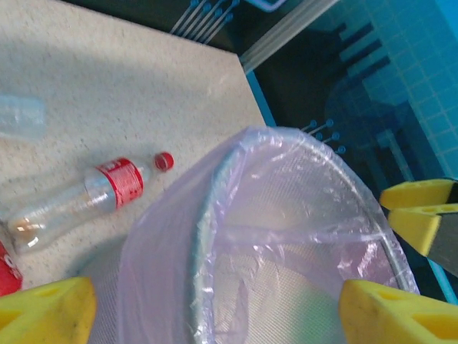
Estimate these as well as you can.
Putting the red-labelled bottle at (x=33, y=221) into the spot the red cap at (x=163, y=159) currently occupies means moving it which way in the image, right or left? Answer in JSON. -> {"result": "right"}
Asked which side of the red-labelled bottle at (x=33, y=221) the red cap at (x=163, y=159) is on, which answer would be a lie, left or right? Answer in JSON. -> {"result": "left"}
